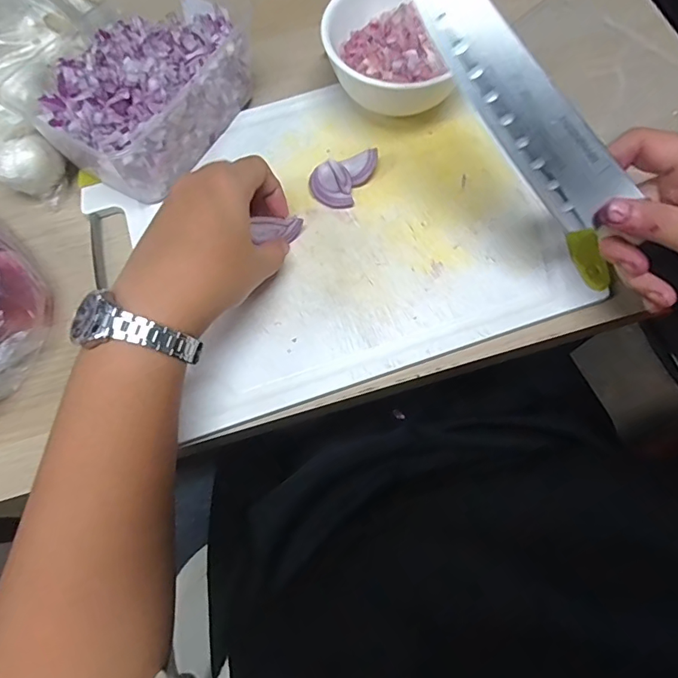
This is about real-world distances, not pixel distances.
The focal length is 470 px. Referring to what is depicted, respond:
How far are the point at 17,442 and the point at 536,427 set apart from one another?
0.437 meters

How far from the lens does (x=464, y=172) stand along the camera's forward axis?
0.360 metres

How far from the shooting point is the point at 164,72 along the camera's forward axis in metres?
0.326

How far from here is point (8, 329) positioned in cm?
30.0

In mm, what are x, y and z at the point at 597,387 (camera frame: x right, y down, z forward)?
(577, 107, 1047)

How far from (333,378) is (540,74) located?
210 millimetres

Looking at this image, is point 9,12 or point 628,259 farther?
point 9,12

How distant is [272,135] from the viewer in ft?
1.230

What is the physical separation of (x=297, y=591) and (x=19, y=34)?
1.362ft

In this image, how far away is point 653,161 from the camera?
0.826 feet

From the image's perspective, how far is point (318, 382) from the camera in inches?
12.22

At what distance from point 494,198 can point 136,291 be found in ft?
0.846

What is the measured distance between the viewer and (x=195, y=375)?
1.029ft

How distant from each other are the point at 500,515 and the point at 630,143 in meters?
0.212

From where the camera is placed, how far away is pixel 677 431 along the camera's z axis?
0.979m

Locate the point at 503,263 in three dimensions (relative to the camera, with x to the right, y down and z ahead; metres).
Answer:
(0.117, -0.054, 0.334)

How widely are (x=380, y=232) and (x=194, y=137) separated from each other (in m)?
0.157

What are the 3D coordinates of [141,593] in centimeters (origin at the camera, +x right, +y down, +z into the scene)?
(-10.0, 12.9, 23.7)

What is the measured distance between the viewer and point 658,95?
1.263 ft

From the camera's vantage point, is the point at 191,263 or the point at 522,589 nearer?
the point at 522,589

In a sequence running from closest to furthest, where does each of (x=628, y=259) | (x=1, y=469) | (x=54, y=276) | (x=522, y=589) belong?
(x=522, y=589), (x=628, y=259), (x=1, y=469), (x=54, y=276)

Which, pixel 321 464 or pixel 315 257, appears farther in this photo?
pixel 321 464

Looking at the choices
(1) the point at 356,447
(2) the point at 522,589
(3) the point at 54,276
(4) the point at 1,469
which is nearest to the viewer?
(2) the point at 522,589
